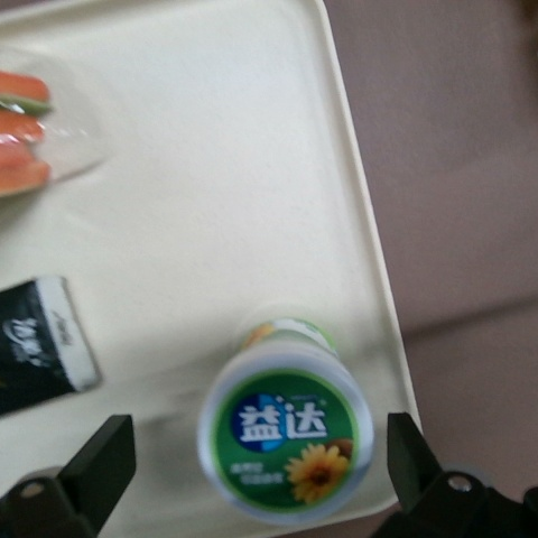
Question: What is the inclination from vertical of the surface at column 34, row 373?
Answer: Approximately 85 degrees

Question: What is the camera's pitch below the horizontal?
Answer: Approximately 85 degrees

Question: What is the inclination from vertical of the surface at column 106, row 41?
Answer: Approximately 89 degrees

